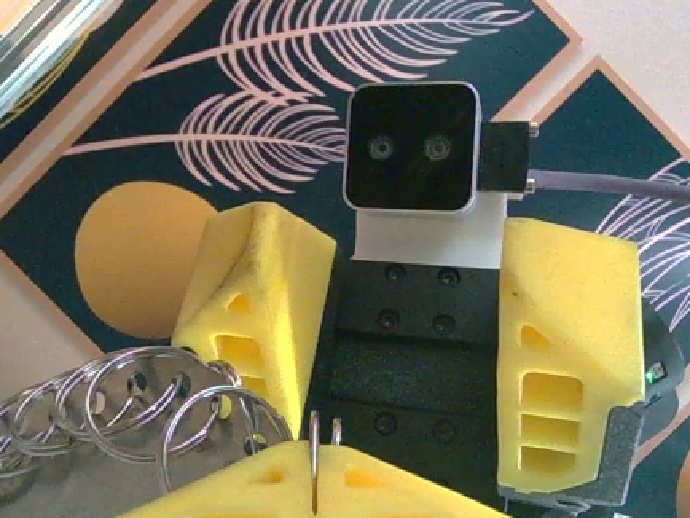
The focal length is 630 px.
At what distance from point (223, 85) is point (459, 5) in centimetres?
27.0

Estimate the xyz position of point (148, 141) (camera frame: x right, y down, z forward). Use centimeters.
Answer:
(-21.7, -13.1, 68.2)

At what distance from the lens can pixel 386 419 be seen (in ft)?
0.58

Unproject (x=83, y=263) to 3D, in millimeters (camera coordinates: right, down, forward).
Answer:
(-294, 5, 689)

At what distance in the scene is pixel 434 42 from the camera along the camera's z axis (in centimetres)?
68.7

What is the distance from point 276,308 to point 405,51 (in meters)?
0.61

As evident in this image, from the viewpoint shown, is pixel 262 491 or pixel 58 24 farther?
pixel 58 24

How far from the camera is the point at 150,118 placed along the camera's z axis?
0.68 m

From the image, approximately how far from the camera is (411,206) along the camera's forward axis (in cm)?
20.4

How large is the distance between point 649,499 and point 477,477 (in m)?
0.68

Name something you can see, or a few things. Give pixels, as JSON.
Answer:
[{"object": "keyring", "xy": [90, 412]}]

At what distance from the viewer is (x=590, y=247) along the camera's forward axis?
120 millimetres

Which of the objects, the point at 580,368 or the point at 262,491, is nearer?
the point at 262,491

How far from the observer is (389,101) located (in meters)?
0.21

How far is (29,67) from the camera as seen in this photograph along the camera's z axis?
65.3 cm

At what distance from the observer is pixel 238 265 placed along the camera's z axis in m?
0.12

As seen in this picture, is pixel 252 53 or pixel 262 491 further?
pixel 252 53

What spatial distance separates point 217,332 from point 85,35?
65.0 centimetres
